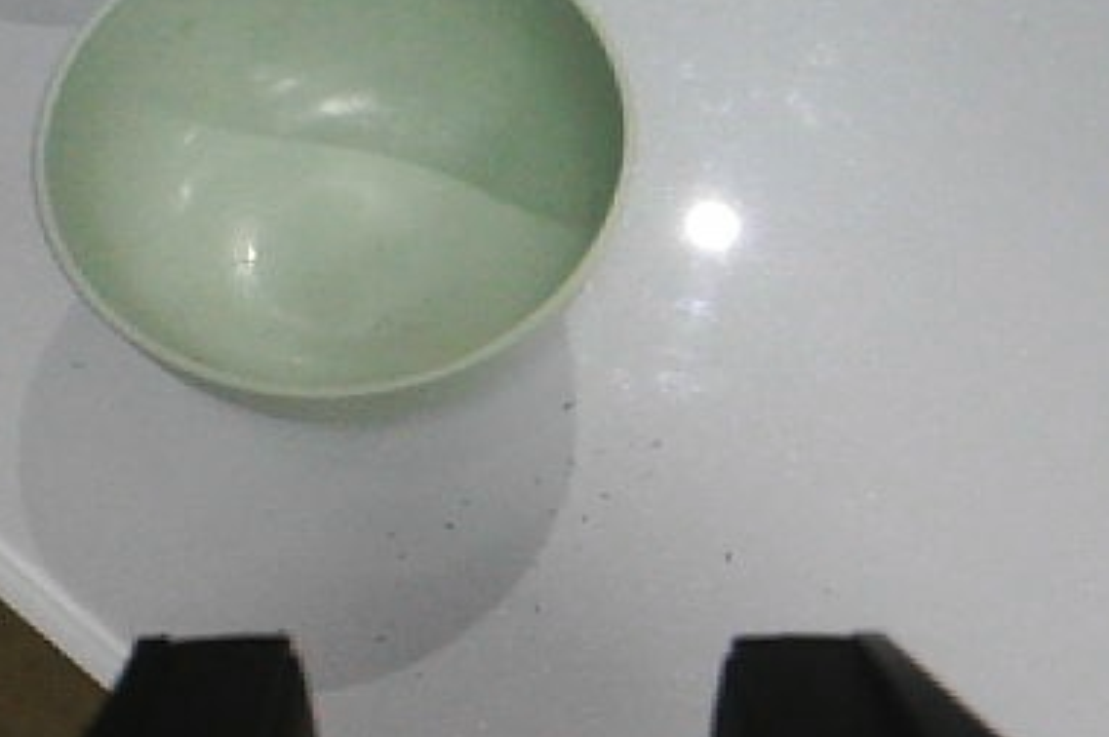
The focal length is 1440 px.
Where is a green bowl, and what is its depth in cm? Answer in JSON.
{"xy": [329, 159], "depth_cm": 38.0}
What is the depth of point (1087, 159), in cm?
39.1
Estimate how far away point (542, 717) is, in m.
0.324
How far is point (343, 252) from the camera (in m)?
0.368
